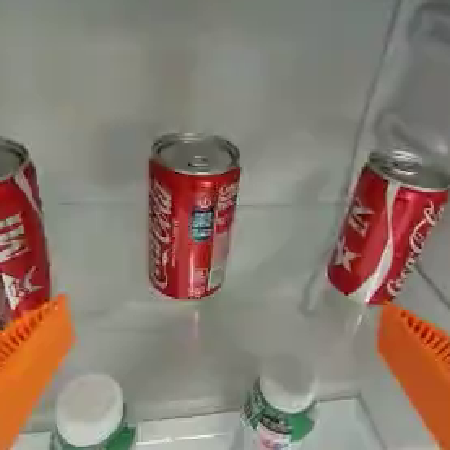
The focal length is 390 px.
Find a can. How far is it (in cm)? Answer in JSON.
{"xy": [194, 166], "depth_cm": 22.2}
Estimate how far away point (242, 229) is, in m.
0.424
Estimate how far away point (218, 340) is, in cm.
44.9
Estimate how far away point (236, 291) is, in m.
0.477
